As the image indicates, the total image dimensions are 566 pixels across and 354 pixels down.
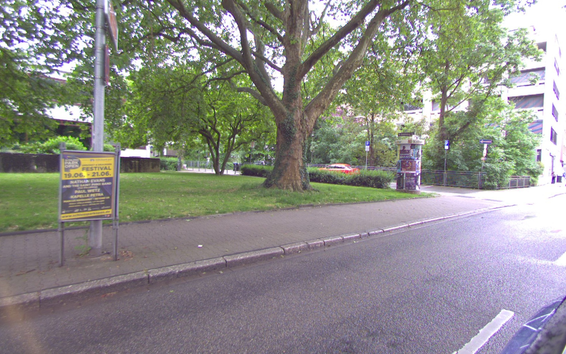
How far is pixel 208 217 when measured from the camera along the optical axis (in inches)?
304

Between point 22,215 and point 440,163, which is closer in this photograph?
point 22,215

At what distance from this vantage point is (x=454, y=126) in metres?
25.5

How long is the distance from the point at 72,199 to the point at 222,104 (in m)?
23.4

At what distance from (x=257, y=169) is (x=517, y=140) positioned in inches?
915

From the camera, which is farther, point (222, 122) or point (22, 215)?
point (222, 122)

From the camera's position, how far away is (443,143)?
25085 millimetres

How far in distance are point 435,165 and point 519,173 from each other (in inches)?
340

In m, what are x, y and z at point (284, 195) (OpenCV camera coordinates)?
(0.05, 0.62, 11.02)

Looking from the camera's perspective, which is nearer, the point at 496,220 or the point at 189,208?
the point at 189,208

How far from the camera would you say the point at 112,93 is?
45.4ft

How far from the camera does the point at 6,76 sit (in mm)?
11102

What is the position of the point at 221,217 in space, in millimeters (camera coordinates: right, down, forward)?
(-1548, 981, 7868)

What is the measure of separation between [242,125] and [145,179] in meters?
15.1

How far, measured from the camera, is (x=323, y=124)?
3613 cm

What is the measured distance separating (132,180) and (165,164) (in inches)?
792

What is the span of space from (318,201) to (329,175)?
41.6 feet

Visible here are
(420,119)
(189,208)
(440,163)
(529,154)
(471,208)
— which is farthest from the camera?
(420,119)

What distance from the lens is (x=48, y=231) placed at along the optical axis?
5804 millimetres

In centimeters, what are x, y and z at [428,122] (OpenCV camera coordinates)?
(1671, -599, 3563)

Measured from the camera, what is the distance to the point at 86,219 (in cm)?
429

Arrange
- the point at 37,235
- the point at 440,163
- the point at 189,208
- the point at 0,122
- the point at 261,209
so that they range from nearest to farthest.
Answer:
the point at 37,235 < the point at 189,208 < the point at 261,209 < the point at 0,122 < the point at 440,163

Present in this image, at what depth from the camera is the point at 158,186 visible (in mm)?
13445
